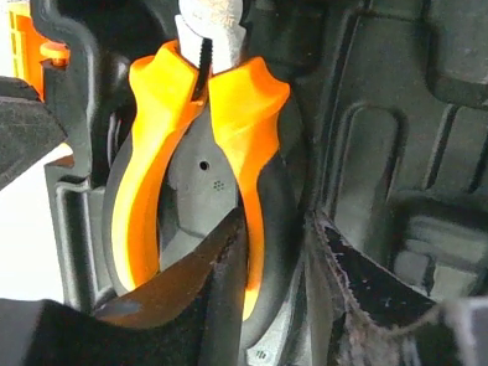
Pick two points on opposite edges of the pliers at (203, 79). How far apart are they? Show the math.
Physical span: about 4.1 cm
Edge pixels: (130, 66), (288, 94)
Span in the image = sqrt((288 - 130)^2 + (94 - 66)^2) = 160 px
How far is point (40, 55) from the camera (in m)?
0.158
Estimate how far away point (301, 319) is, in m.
0.159
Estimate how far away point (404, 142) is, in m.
0.130
